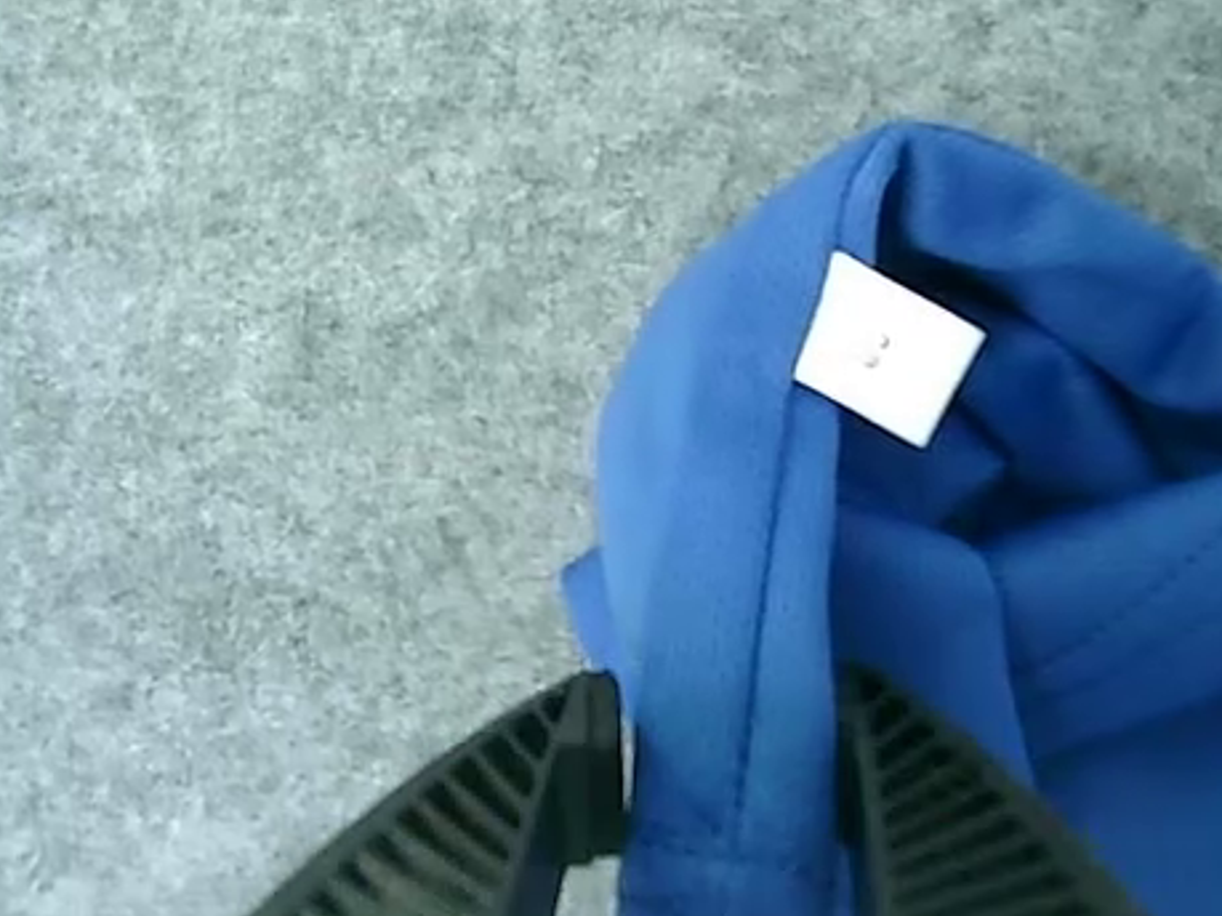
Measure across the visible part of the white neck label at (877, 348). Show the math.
Physical size ≈ 1.6 cm
Edges: (816, 314), (953, 391)
Size in pixels = √((953 - 816)² + (391 - 314)²) = 157 px
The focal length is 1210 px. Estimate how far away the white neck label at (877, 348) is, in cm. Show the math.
Depth = focal length · physical size / size in pixels = 1210 · 1.6 / 157 = 12.3 cm
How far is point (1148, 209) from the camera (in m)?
0.172
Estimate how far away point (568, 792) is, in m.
0.118
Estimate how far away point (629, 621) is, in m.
0.131
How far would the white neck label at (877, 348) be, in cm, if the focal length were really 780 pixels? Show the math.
Depth = focal length · physical size / size in pixels = 780 · 1.6 / 157 = 7.9 cm
